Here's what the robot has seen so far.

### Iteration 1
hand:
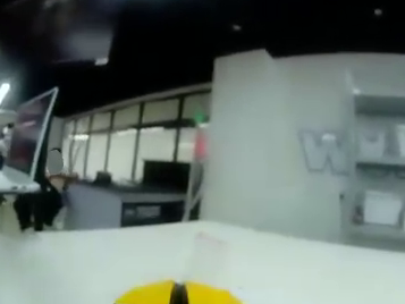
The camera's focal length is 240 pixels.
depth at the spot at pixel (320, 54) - 258 cm.
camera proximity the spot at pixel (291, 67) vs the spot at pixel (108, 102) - The spot at pixel (291, 67).

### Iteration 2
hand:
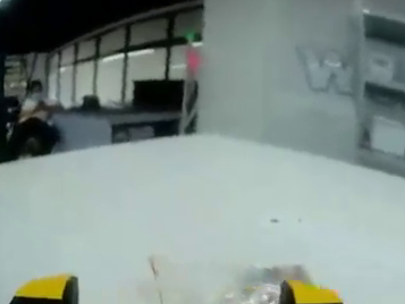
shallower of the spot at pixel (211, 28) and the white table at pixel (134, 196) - The white table at pixel (134, 196).
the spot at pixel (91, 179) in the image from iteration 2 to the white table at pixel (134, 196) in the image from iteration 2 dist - 10 cm.
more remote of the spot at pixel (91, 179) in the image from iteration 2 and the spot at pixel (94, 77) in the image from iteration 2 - The spot at pixel (94, 77) in the image from iteration 2.
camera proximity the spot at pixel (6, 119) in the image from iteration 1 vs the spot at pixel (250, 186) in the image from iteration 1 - The spot at pixel (250, 186) in the image from iteration 1.
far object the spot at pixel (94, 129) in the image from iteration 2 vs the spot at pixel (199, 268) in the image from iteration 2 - The spot at pixel (94, 129) in the image from iteration 2.
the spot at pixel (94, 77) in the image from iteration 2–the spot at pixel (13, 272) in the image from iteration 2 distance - 492 cm.
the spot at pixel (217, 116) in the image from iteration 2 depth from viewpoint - 260 cm.
